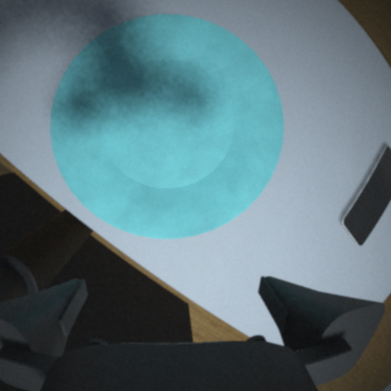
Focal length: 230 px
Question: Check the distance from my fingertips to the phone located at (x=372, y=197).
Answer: 0.347 m

